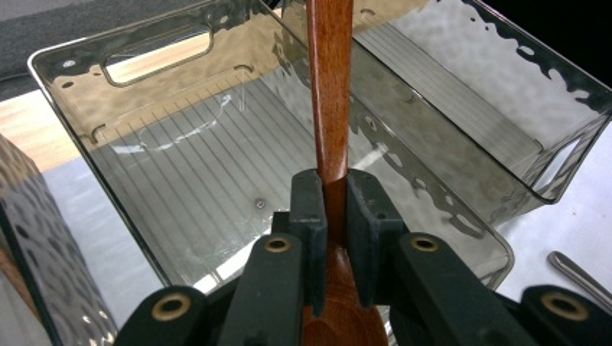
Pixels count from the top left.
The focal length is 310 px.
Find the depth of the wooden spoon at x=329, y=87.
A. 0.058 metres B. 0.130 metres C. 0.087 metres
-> C
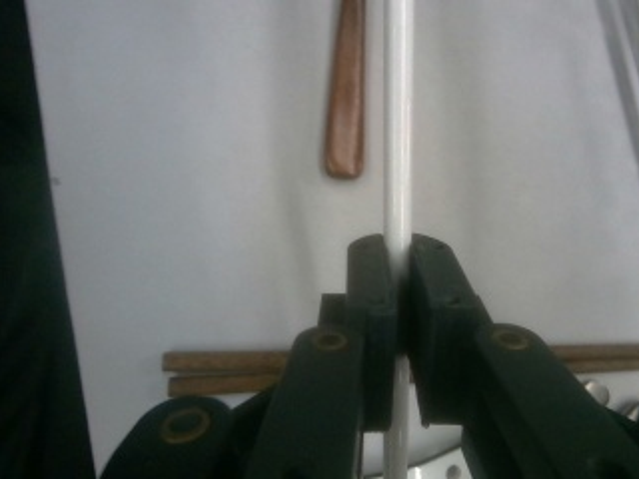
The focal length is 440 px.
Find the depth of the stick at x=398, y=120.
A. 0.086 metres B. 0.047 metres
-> A
